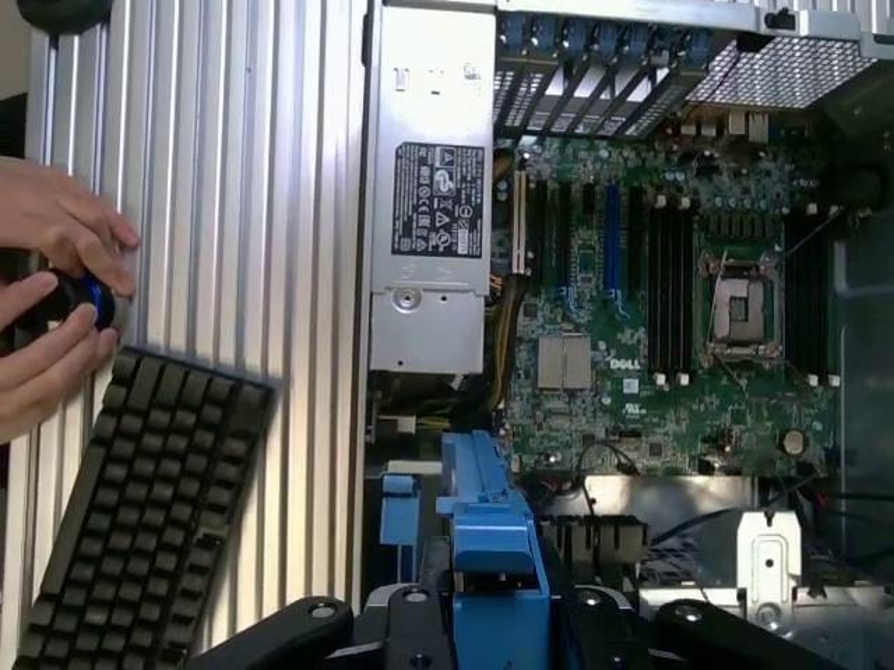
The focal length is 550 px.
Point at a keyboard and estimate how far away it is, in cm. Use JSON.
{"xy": [178, 429], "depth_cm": 41.7}
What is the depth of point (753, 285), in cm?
47.5
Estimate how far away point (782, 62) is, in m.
0.365
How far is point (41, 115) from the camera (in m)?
0.453
